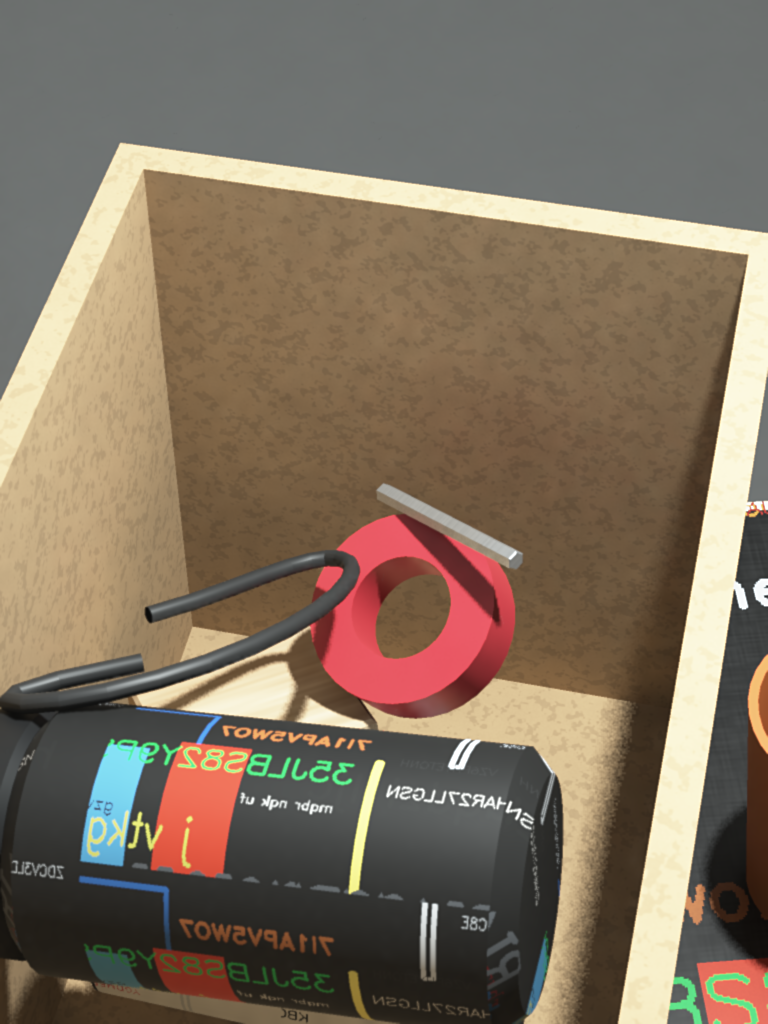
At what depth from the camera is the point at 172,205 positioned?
2.246 feet

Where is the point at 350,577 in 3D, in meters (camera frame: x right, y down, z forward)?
(-0.009, 0.018, 0.642)

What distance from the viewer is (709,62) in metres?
2.468

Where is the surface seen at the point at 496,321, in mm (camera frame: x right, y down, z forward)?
(34, -58, 691)

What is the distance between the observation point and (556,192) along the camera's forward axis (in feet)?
7.631

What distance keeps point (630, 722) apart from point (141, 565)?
0.611 ft

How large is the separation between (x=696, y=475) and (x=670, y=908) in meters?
0.240

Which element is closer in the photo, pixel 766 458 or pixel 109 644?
pixel 109 644

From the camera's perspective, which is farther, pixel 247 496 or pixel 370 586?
pixel 247 496

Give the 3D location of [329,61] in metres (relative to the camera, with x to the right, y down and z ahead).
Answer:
(-0.059, -0.489, 2.472)

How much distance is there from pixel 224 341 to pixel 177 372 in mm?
24

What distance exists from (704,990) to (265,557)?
0.690 feet

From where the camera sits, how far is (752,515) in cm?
87.7

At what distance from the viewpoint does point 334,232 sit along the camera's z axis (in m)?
0.678

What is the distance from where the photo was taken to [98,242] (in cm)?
65.4

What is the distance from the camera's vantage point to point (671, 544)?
74.8 cm

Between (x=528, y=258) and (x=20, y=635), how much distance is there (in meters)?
0.184

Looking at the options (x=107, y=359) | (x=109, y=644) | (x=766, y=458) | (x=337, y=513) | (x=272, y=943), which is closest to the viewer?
(x=272, y=943)

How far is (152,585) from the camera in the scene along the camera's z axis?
76.8 centimetres

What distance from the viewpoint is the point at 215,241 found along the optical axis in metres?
0.692

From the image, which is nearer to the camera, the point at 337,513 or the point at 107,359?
the point at 107,359

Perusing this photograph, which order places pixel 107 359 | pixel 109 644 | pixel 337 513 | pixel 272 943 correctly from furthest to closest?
pixel 337 513, pixel 109 644, pixel 107 359, pixel 272 943

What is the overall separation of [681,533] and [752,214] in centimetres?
161.3
